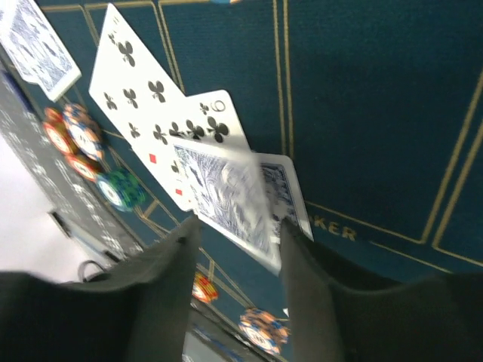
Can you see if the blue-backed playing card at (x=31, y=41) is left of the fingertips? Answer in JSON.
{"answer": true}
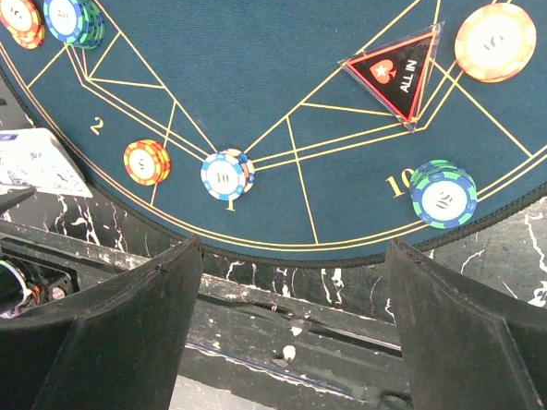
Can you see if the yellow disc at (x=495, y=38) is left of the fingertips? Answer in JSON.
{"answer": false}
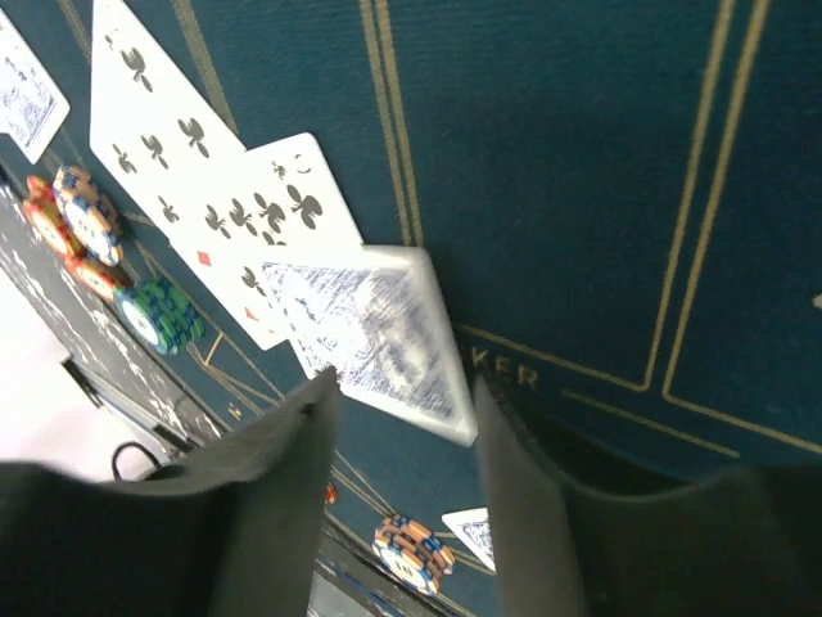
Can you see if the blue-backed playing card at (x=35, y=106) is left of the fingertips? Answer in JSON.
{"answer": true}
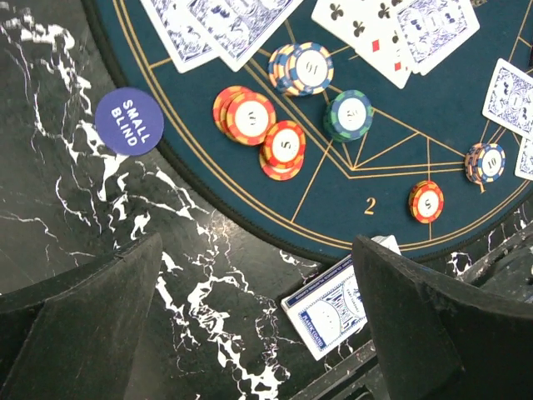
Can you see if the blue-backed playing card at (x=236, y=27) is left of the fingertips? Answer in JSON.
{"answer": true}
